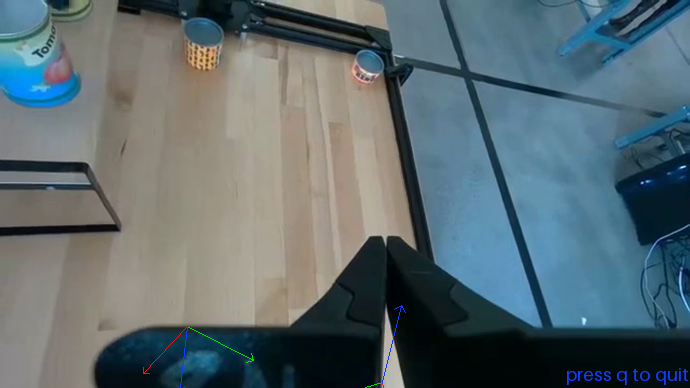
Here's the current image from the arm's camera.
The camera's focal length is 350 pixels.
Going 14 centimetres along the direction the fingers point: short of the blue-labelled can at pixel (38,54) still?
Yes
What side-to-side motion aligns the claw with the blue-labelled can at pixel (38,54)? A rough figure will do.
Left 29 centimetres
